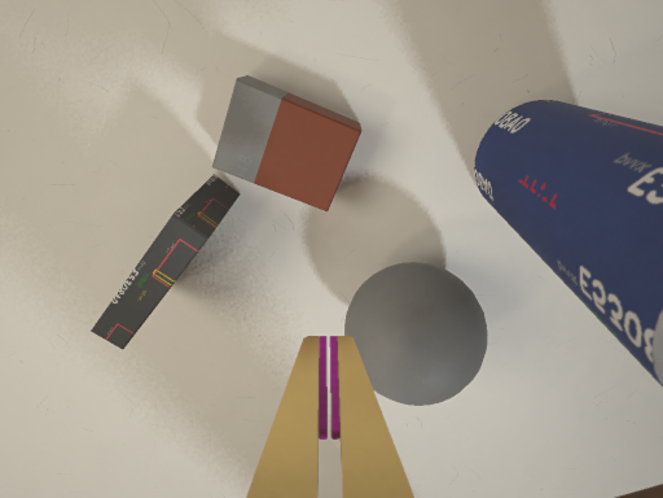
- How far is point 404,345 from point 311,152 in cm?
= 8.8
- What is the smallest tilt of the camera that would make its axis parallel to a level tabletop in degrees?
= 64
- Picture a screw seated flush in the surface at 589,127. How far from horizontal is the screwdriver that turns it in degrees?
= 0
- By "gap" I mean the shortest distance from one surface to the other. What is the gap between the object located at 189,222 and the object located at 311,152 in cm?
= 1.1
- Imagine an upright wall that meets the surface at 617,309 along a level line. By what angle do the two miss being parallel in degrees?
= 0
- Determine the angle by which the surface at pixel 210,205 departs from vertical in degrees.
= 0
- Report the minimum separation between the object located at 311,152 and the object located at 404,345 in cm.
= 3.7
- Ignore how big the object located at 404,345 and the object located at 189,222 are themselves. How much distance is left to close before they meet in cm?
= 7.0
